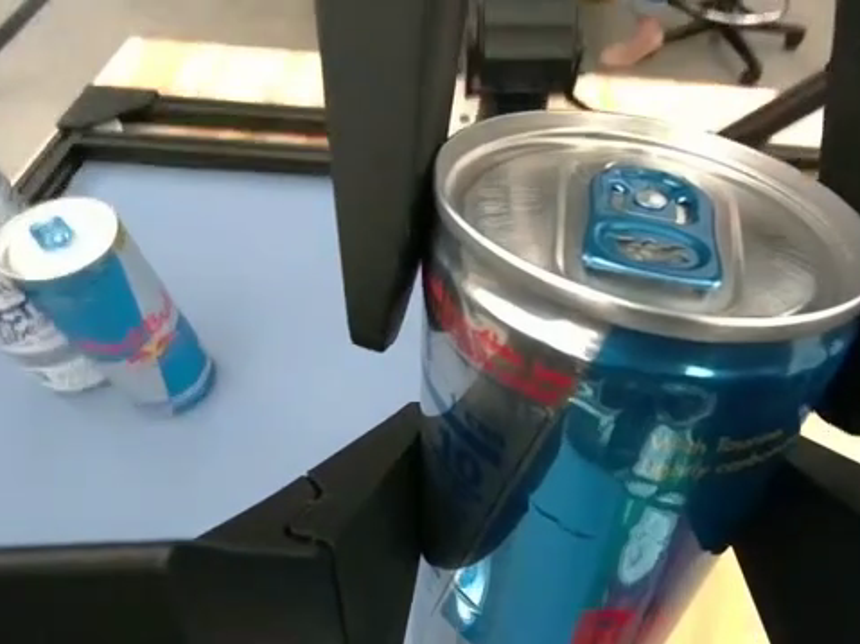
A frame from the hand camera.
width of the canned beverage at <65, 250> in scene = 5.1 cm
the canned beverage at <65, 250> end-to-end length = 13.0 cm
